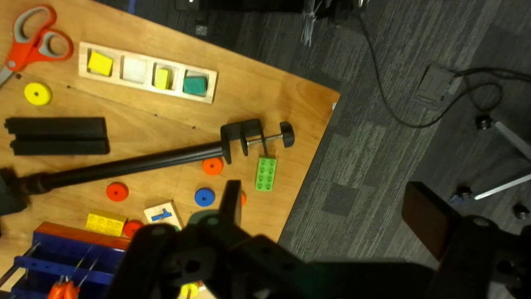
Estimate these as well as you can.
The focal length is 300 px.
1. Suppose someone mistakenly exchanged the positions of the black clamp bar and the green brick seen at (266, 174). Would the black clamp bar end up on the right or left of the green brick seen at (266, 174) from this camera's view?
right
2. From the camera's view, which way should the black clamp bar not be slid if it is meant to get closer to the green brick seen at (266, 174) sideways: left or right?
left
